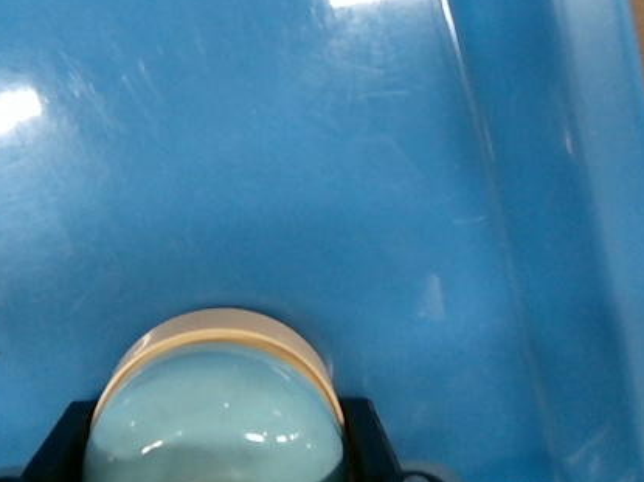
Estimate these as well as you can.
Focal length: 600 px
What's the 3D distance the spot at (275, 10) to the spot at (559, 448)? Use a full sentence.

The real-world distance between the spot at (275, 10) and the spot at (559, 448) is approximately 0.125 m.

How far off is the spot at (197, 165) from whoever took this picture? Use a full sentence.

The camera sees the spot at (197, 165) at a depth of 0.143 m.

Tell me how far into the scene the spot at (275, 10) sits, measured from the camera. Use a full sentence.

The distance from the camera to the spot at (275, 10) is 0.136 m.

Let me know the depth of the spot at (599, 230). Use a full sentence.

The camera depth at the spot at (599, 230) is 0.120 m.

Depth estimate for the spot at (559, 448), please. Use a full sentence.

Along the camera's viewing axis, the spot at (559, 448) is 0.154 m out.

The spot at (196, 127) is how far from the camera? Use a full sentence.

By my estimate, the spot at (196, 127) is 0.141 m from the camera.

